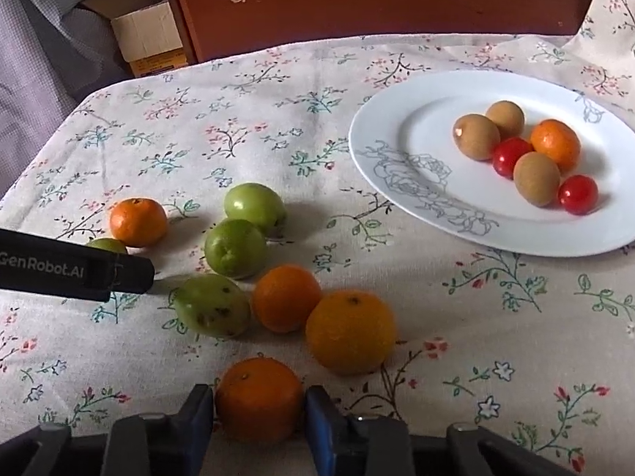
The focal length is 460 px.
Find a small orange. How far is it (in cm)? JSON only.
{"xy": [138, 221], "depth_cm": 24.6}
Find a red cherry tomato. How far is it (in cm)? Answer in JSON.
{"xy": [580, 191], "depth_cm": 19.1}
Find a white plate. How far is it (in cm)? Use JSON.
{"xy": [403, 147], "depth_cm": 26.4}
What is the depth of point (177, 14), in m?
0.407
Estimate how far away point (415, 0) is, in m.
0.345
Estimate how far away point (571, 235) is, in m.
0.186
